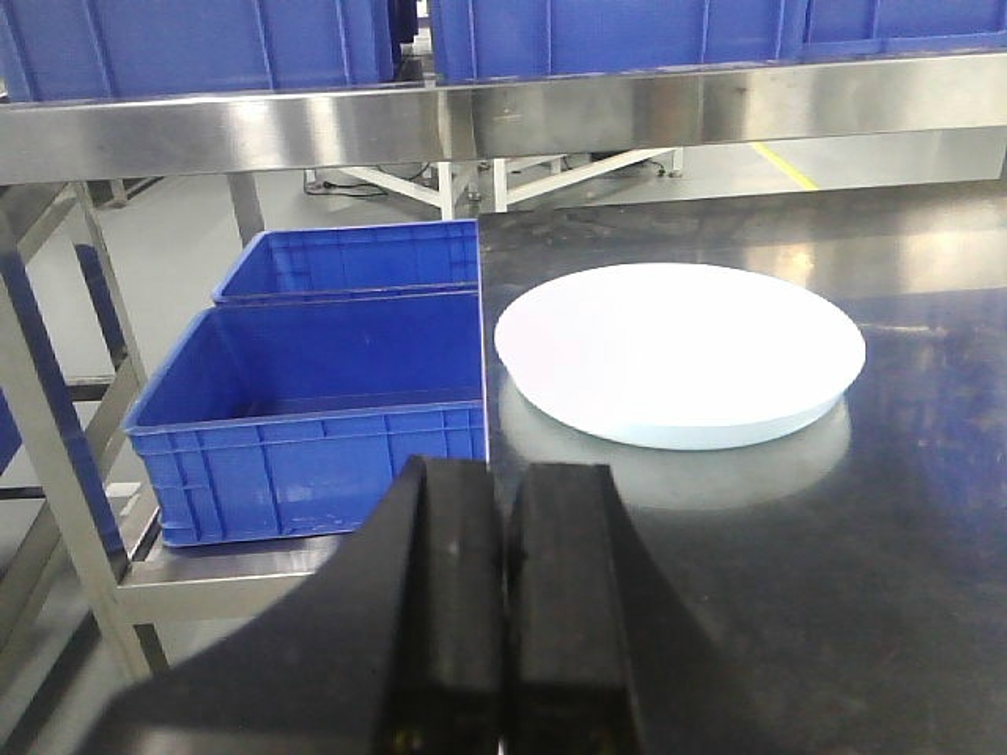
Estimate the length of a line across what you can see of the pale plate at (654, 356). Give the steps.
Real size ≈ 16.9 cm
Opposite edges: (501, 356), (864, 356)
Apparent size = 864 − 501 = 363 px
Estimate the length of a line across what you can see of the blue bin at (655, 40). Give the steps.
Real size ≈ 31.3 cm
Opposite edges: (435, 40), (801, 40)
Apparent size = 801 − 435 = 366 px
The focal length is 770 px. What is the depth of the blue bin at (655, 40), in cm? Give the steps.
Depth = focal length × real size / apparent size = 770 × 31.3 / 366 = 65.8 cm
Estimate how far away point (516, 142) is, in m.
0.629
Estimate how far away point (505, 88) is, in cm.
61.2
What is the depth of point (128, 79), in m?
0.655
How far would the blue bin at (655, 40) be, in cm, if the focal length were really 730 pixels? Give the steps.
Depth = focal length × real size / apparent size = 730 × 31.3 / 366 = 62.4 cm
